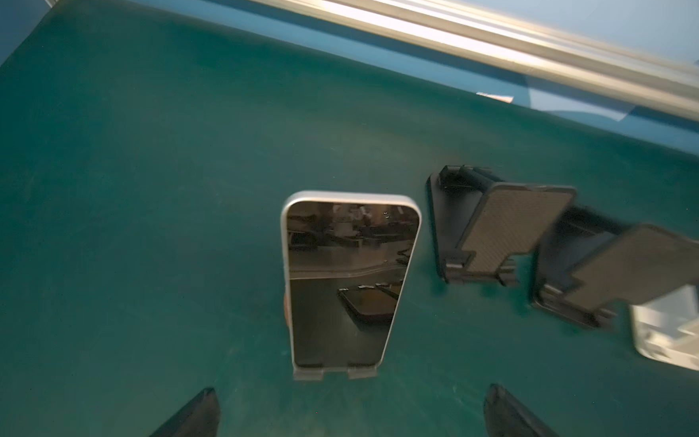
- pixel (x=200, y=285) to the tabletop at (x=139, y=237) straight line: 3 inches
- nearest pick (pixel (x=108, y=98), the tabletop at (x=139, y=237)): The tabletop at (x=139, y=237)
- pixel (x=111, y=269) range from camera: 9 inches
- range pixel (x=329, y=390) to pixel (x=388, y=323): 4 inches
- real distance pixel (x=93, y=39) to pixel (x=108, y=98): 4 inches
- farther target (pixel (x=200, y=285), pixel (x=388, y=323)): Pixel (x=200, y=285)
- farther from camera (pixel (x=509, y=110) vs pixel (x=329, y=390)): Pixel (x=509, y=110)
